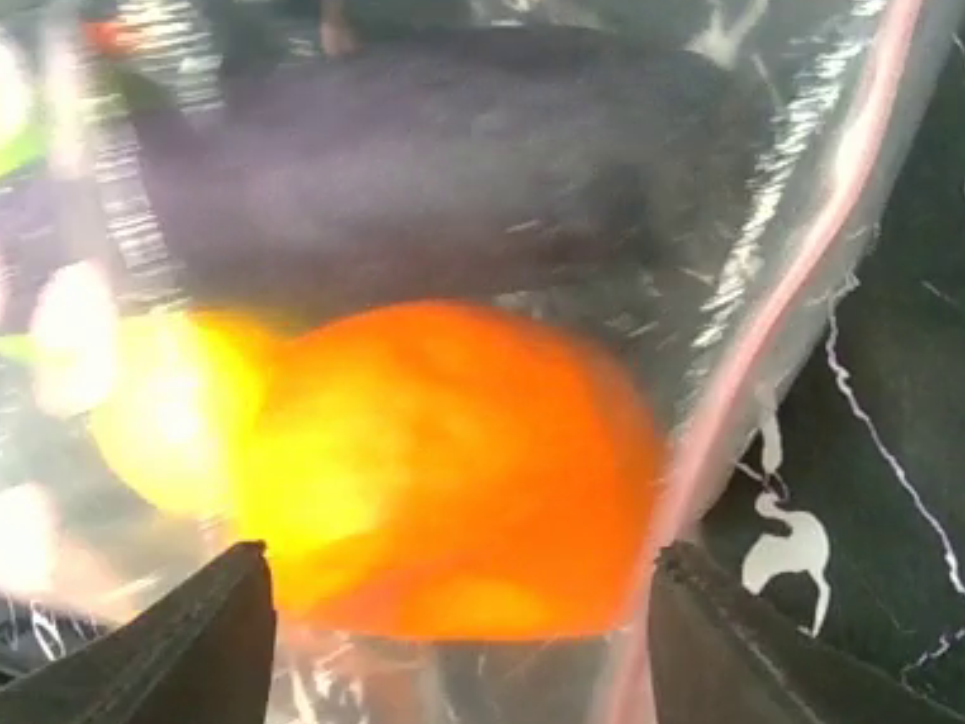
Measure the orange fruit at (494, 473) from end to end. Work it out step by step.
Real span: about 7.6 cm
Edge pixels: (234, 462), (656, 480)
Apparent span = sqrt((656 - 234)^2 + (480 - 462)^2) = 422 px
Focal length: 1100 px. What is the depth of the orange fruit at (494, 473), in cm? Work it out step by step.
Depth = focal length * real span / apparent span = 1100 * 7.6 / 422 = 19.8 cm
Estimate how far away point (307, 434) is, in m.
0.190
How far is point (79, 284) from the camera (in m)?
0.207
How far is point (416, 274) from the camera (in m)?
0.205
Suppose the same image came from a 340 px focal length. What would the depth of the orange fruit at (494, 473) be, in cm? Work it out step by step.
Depth = focal length * real span / apparent span = 340 * 7.6 / 422 = 6.1 cm
